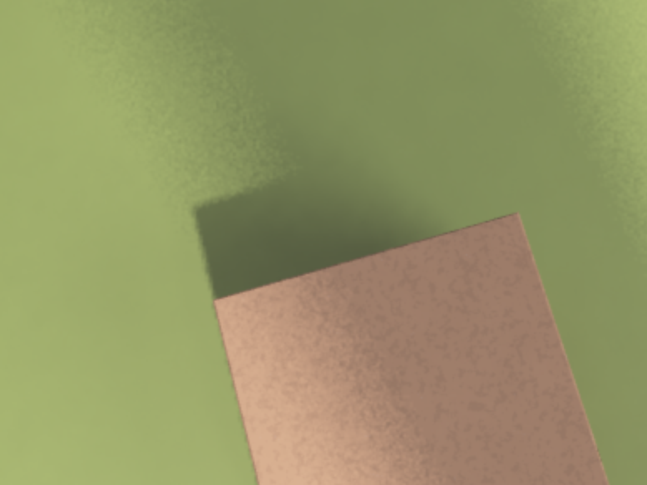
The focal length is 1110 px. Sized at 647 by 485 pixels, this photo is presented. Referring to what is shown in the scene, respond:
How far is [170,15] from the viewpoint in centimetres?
54.3

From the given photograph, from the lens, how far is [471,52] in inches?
20.47

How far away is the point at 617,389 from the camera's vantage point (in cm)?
46.7

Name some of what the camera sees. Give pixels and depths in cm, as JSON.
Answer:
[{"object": "box", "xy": [431, 477], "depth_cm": 38.0}]

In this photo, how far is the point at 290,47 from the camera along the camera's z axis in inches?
20.91

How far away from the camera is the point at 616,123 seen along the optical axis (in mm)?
502

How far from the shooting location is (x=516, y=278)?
0.397 m

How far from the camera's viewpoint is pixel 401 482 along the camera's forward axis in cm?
38.0
